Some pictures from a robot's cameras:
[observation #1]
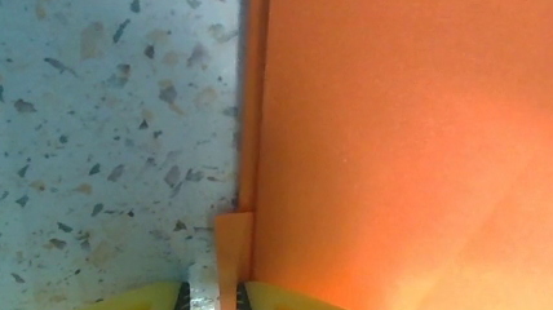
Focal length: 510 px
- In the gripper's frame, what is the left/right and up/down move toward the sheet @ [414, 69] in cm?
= right by 3.4; up by 4.2
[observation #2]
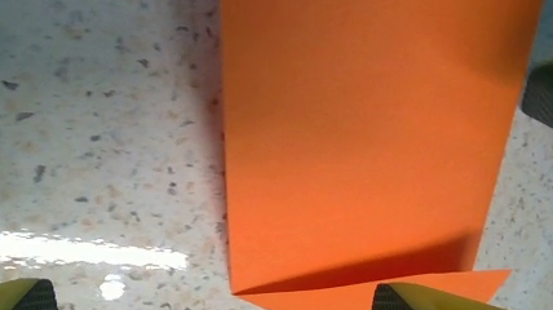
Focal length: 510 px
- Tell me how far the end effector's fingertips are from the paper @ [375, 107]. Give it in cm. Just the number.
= 6.9
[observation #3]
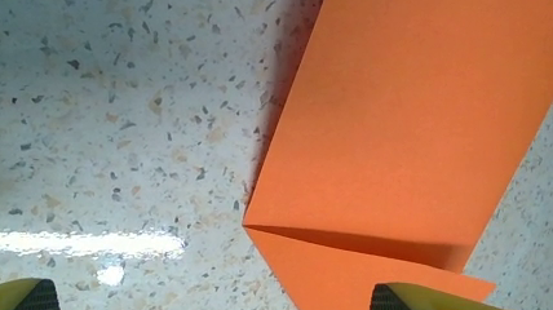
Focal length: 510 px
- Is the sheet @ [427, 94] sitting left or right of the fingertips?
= right
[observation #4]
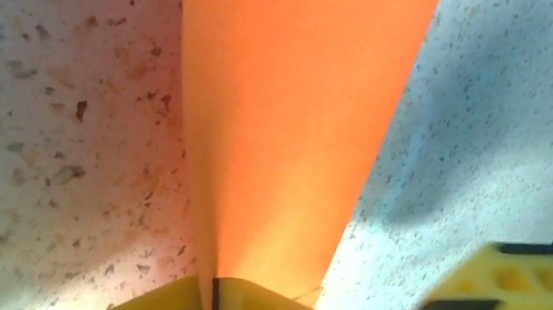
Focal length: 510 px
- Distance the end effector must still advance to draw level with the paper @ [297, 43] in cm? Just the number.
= 4.4
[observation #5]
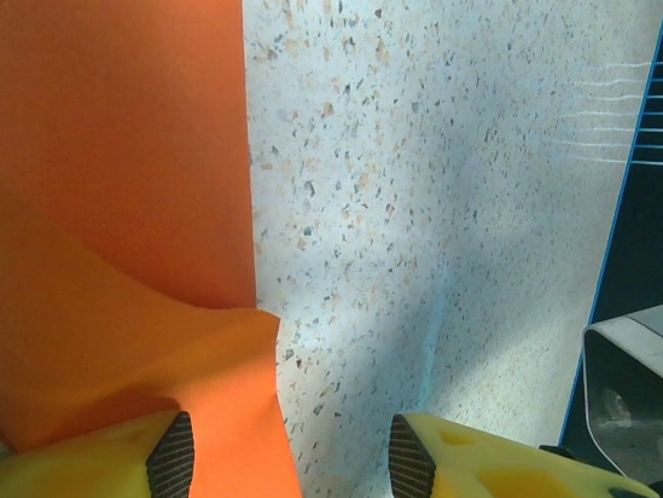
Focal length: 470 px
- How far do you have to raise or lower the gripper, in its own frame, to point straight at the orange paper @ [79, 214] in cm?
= up by 4.6
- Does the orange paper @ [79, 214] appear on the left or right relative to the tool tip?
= left
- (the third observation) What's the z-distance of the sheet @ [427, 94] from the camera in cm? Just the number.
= 14.8
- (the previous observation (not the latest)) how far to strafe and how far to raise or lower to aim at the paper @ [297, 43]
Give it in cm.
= right by 1.9; up by 3.6
